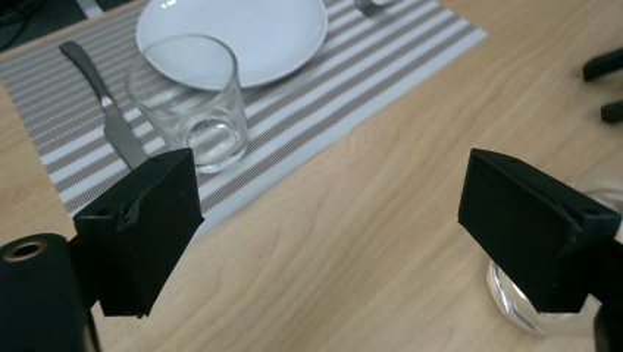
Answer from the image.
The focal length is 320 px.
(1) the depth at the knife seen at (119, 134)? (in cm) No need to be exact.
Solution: Roughly 29 cm.
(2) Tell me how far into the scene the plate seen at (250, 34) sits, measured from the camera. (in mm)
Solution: Roughly 352 mm.
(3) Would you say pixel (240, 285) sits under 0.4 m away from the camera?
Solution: Yep.
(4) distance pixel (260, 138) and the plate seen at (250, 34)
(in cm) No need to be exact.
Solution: Roughly 14 cm.
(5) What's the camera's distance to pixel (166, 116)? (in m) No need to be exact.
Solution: Roughly 0.20 m.
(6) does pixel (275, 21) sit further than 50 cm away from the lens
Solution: Nope.
